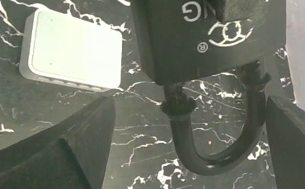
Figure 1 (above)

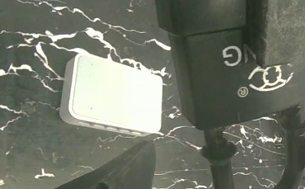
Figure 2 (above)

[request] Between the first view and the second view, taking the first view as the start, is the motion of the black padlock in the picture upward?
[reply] No.
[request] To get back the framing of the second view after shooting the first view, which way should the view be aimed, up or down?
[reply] Up.
